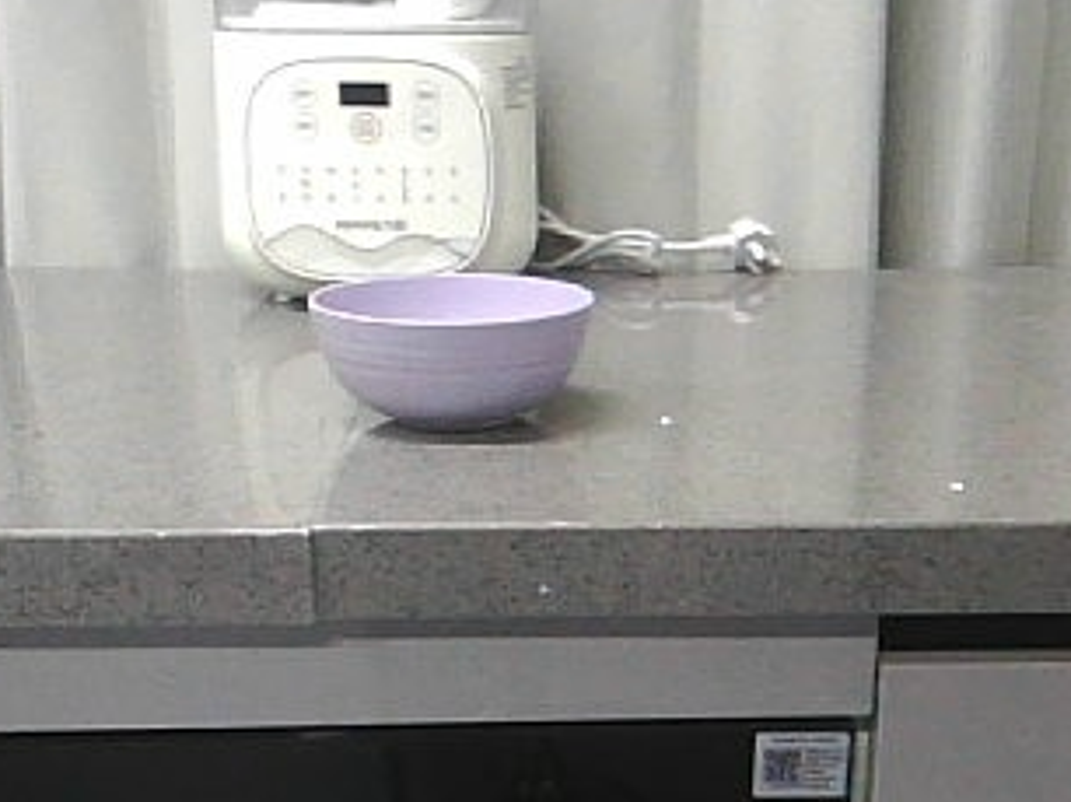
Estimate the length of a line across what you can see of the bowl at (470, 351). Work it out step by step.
Actual size ≈ 11.6 cm
Endpoints: (323, 351), (579, 351)
Size in the image = 579 − 323 = 256 px
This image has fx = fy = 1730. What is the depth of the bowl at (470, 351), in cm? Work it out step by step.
Distance from the camera = focal length × actual size / size in the image = 1730 × 11.6 / 256 = 78.4 cm
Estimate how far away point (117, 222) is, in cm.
125.8
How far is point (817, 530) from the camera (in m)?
0.678
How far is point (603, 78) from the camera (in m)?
1.236
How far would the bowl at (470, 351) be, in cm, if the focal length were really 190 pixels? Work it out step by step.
Distance from the camera = focal length × actual size / size in the image = 190 × 11.6 / 256 = 8.6 cm
